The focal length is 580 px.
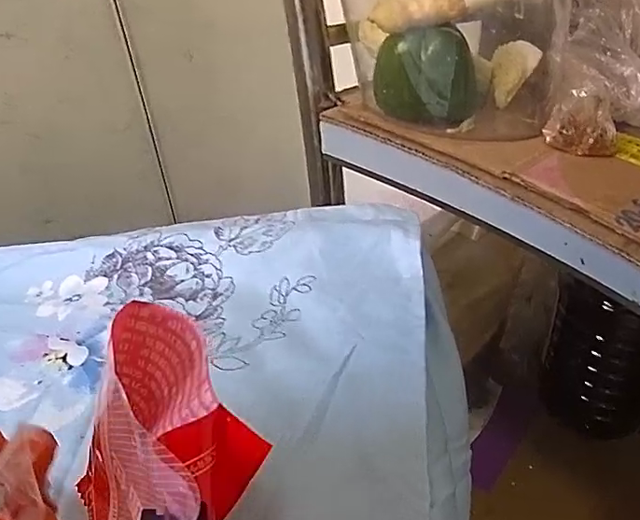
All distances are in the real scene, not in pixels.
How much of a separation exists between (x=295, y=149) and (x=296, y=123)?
56mm

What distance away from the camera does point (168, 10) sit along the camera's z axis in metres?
0.884

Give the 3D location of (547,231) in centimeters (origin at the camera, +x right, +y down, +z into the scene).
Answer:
(16.7, -2.6, 39.8)

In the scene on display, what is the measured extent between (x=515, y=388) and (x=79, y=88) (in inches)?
30.94

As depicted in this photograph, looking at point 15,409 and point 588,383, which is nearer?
point 15,409

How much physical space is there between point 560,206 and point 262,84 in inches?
31.09

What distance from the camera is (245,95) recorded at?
3.445ft

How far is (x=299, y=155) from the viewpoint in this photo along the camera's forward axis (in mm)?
1192

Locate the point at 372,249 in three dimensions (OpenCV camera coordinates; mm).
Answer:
(34, -7, 373)

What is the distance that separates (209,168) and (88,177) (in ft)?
0.783

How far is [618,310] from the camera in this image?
610 mm

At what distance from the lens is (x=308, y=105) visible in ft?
1.827

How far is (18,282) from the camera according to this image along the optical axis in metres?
0.398

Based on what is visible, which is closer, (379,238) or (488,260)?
(379,238)

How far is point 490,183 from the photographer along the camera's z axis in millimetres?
417

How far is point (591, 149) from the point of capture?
0.432 metres

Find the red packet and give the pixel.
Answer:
(168, 431)

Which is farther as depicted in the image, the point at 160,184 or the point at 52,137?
the point at 160,184
